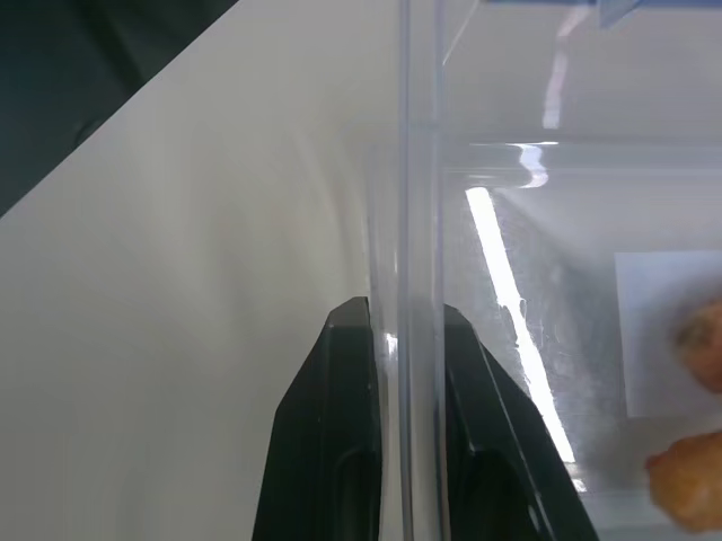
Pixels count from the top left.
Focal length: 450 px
dist the surface at (x=214, y=231) to the surface at (x=568, y=349) (meters): 0.116
depth of the surface at (x=214, y=231) (meters): 0.149
the surface at (x=568, y=349) distance to camera (meters): 0.125
the surface at (x=280, y=451) or the surface at (x=273, y=161) in front: surface at (x=280, y=451)
the surface at (x=311, y=417)/the surface at (x=654, y=320) closer to camera: surface at (x=311, y=417)
real distance the surface at (x=654, y=320) to the surface at (x=280, y=451) (meters): 0.116
camera range to the surface at (x=288, y=458) (meters): 0.060
